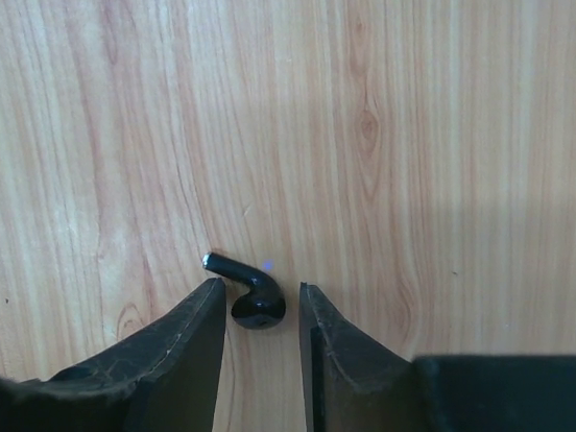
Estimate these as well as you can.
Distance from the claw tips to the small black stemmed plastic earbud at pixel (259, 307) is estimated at 0.4 centimetres.
